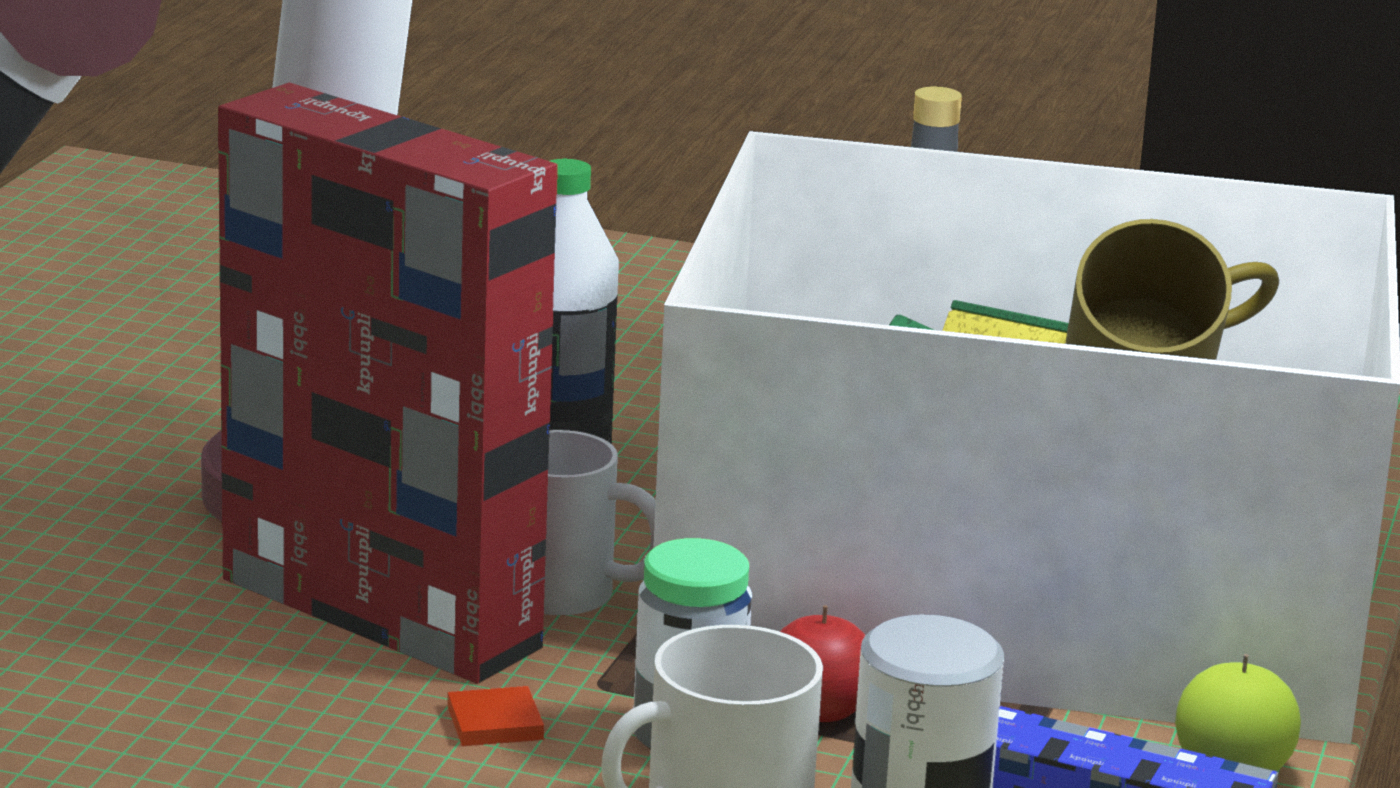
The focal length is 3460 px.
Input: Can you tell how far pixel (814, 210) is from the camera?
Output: In this image, the depth of pixel (814, 210) is roughly 2.19 m.
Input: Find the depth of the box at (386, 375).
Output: The picture puts the box at (386, 375) at a depth of 1.93 m.
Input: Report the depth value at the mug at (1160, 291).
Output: Seen from the camera, the mug at (1160, 291) lies at a depth of 2.00 m.
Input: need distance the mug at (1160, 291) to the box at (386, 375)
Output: As the crow flies, the mug at (1160, 291) to the box at (386, 375) is 0.45 m.
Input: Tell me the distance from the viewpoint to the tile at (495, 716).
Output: The camera is separated from the tile at (495, 716) by 1.90 m.
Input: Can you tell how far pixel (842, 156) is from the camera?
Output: Pixel (842, 156) is at a depth of 2.17 m.
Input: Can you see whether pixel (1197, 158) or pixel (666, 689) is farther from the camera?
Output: Of the pair pixel (1197, 158) and pixel (666, 689), the one farther out is pixel (1197, 158).
